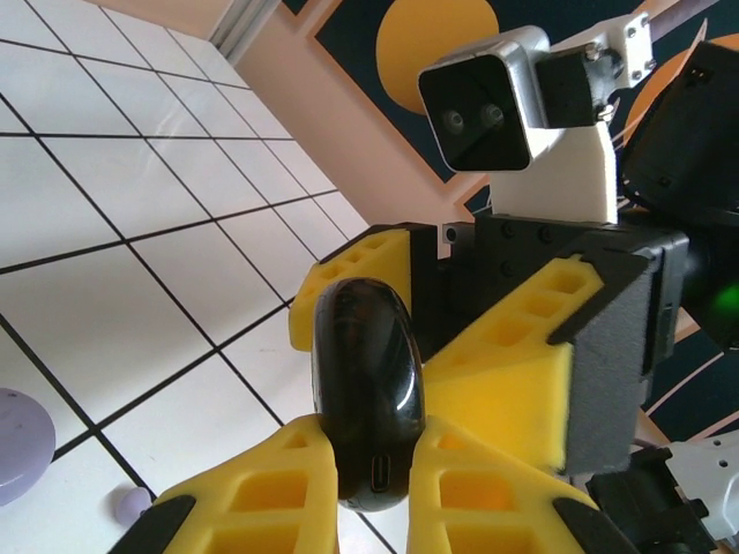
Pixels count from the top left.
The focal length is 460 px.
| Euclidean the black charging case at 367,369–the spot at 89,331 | 24 centimeters |
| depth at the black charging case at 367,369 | 8 centimeters |
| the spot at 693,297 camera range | 22 centimeters |
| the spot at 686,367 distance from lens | 65 centimeters |
